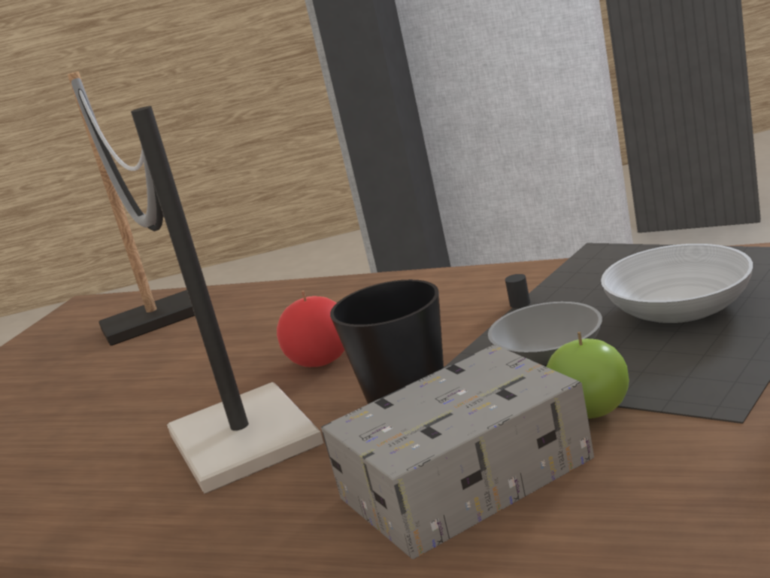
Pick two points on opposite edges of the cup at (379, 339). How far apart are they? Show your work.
Real span ~ 8.2 cm
Edge pixels: (346, 354), (440, 314)
Span in the image = sqrt((440 - 346)**2 + (354 - 314)**2) = 102 px
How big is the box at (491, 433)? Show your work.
Real span ~ 18.6 cm
Edge pixels: (346, 502), (582, 390)
Span in the image = sqrt((582 - 346)**2 + (502 - 390)**2) = 261 px
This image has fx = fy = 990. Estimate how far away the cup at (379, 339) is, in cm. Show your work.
Distance = focal length * real span / span in the image = 990 * 8.2 / 102 = 79.6 cm
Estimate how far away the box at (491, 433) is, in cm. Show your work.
Distance = focal length * real span / span in the image = 990 * 18.6 / 261 = 70.6 cm
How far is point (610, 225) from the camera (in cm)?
276.5
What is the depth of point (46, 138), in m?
4.162
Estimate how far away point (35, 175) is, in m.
4.210
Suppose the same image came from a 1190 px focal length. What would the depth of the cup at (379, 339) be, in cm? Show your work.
Distance = focal length * real span / span in the image = 1190 * 8.2 / 102 = 95.7 cm
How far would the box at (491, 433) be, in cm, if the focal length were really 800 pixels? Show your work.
Distance = focal length * real span / span in the image = 800 * 18.6 / 261 = 57.0 cm
